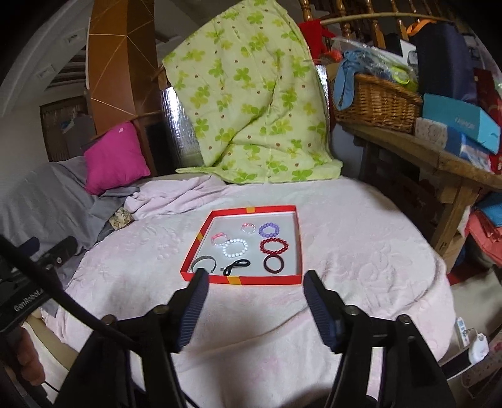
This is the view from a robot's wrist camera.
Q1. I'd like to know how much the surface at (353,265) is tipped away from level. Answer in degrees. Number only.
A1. 0

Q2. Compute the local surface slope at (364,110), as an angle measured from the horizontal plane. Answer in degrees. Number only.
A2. 86

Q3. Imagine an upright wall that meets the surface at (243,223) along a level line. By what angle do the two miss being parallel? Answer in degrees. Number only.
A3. 89

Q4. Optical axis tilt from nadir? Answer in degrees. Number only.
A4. 62

